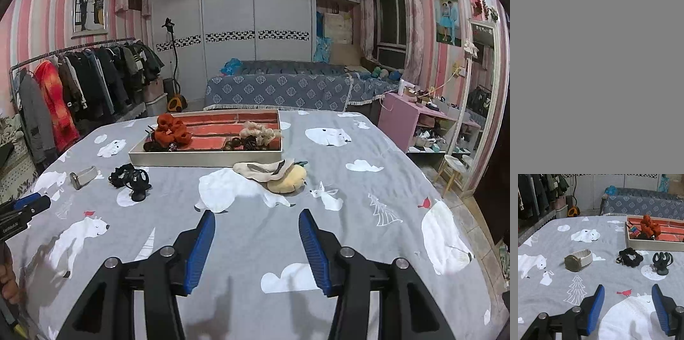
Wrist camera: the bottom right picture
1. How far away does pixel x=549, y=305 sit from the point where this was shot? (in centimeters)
The depth is 21.0 cm.
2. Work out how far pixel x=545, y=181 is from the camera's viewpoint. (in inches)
The camera is 60.6 in from pixel x=545, y=181.
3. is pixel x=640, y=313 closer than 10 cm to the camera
nope
